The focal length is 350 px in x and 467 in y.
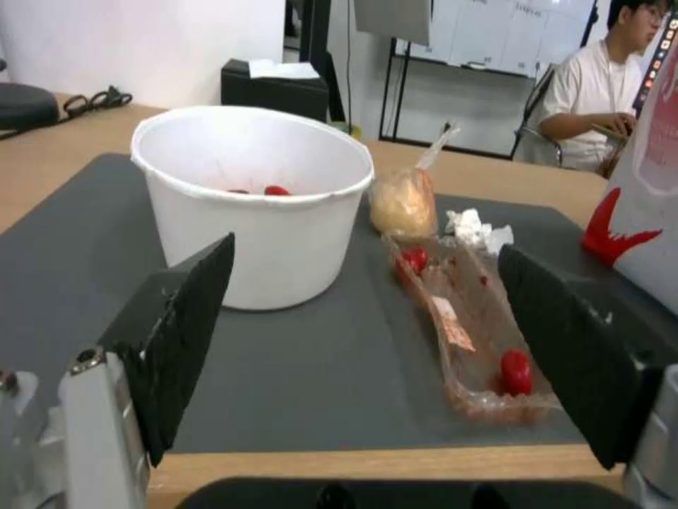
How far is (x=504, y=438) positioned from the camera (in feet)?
0.802

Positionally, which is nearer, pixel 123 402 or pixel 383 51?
pixel 123 402

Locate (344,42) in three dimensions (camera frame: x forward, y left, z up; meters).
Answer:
(2.753, -0.061, 1.271)

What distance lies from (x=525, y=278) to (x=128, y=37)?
0.846 m

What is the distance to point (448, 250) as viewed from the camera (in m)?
0.397

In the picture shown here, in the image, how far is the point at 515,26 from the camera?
2.830 m

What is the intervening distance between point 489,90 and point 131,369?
11.510 ft

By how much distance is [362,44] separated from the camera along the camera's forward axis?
2.776m

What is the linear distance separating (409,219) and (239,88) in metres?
0.392

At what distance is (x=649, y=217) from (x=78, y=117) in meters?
0.889

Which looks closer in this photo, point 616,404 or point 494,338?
point 616,404

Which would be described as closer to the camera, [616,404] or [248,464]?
[616,404]

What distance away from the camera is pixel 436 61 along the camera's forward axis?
2.772m

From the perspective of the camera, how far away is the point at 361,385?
0.855ft

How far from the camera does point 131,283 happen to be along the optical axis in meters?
0.306

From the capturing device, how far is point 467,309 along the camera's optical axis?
1.141 feet

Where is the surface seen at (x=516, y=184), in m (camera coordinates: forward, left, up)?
(0.724, -0.382, 0.109)

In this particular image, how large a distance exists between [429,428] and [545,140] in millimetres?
2052

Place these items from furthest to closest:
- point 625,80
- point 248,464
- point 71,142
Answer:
point 625,80
point 71,142
point 248,464

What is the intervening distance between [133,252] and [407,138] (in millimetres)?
3035

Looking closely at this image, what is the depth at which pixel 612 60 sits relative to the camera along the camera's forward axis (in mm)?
1825

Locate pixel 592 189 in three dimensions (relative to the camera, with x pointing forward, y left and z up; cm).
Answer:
(78.6, -59.6, 10.9)

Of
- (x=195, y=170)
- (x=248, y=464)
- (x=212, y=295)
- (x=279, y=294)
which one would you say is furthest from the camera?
(x=195, y=170)
